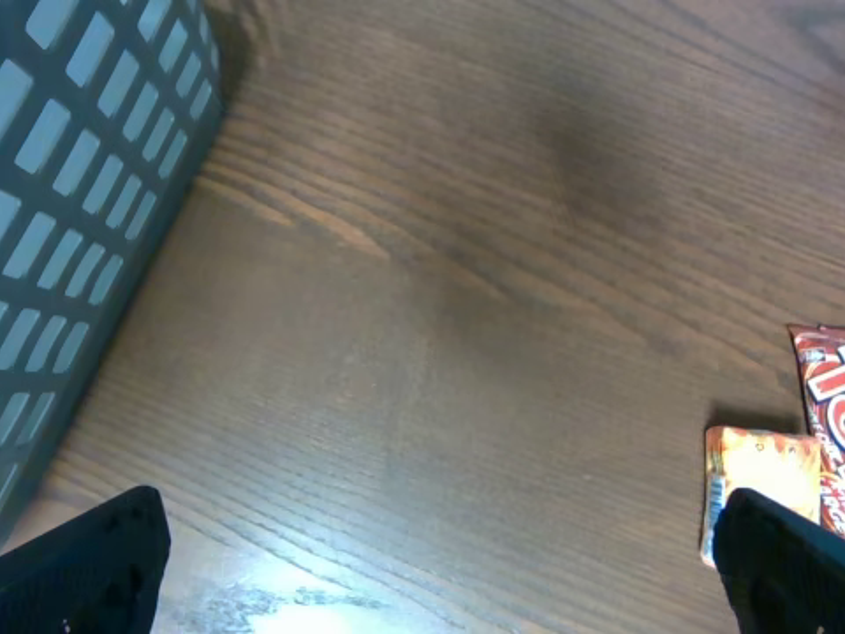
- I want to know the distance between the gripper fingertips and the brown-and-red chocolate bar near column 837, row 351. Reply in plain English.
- The distance from the fingertips to the brown-and-red chocolate bar near column 837, row 351 is 340 mm.
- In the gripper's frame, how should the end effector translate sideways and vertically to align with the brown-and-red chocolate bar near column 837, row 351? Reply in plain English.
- The in-plane displacement from the gripper axis to the brown-and-red chocolate bar near column 837, row 351 amounts to 236 mm to the right and 94 mm down.
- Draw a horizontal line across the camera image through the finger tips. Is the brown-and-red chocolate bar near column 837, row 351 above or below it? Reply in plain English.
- In the camera image, the brown-and-red chocolate bar near column 837, row 351 is above the finger tips.
